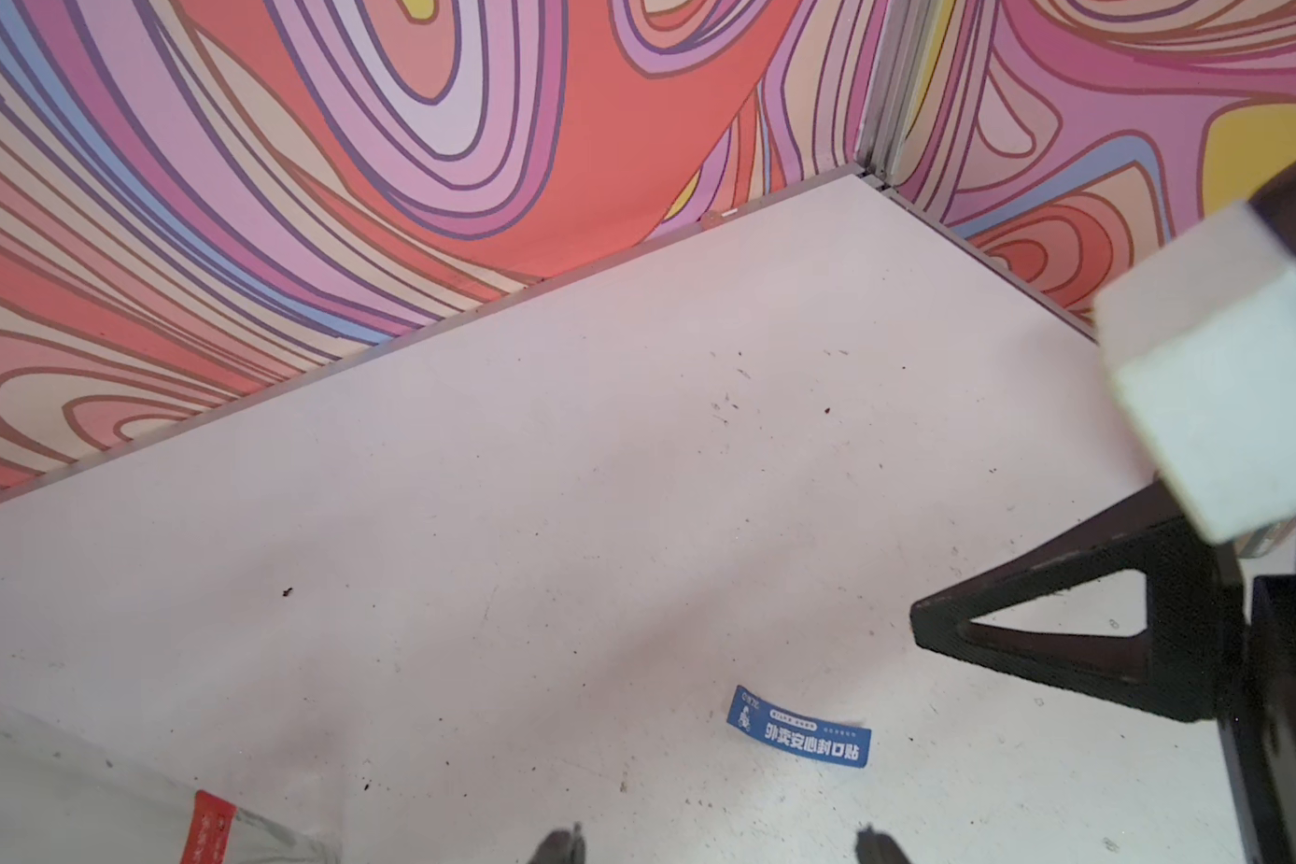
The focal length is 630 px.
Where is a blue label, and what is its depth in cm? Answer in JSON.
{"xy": [811, 738], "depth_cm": 33.6}
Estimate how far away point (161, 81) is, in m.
0.35
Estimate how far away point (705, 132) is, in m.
0.58
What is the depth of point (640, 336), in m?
0.51
